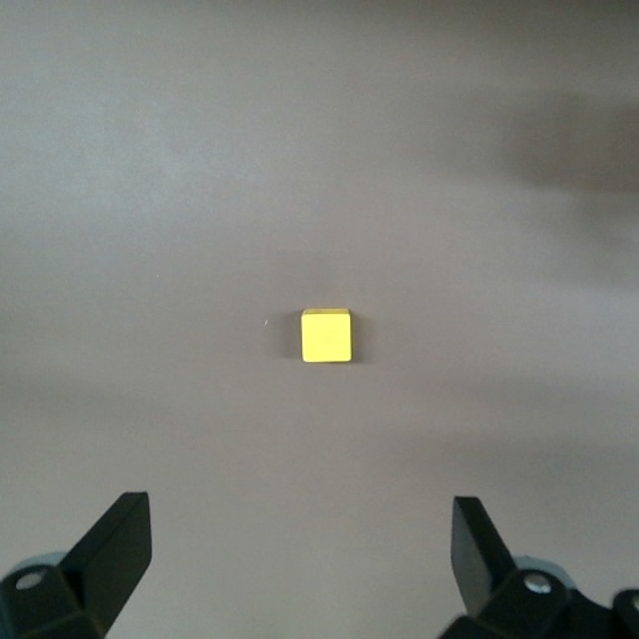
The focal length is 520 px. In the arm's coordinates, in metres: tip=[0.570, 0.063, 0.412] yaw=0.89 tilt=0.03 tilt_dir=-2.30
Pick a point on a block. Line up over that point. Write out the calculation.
Block: at (325, 337)
Where the gripper would land: (336, 338)
Error right in the image ≈ -0.012 m
Error up in the image ≈ 0.002 m
Image right, in the arm's axes = (cos(yaw), sin(yaw)) = (cos(0.89), sin(0.89)) = (0.629, 0.777)
Image up, in the arm's axes = (-sin(yaw), cos(yaw)) = (-0.777, 0.629)
Move = error right · image right + error up · image up = -0.012 · (0.629, 0.777) + 0.002 · (-0.777, 0.629) = (-0.009, -0.008) m
Goal = tip + move = (0.570, 0.063) + (-0.009, -0.008) = (0.561, 0.055) m
Distance to move = √((-0.009)² + (-0.008)²) = 0.012 m
Lined up already (within 0.02 m)? 0.012 < 0.02, so yes
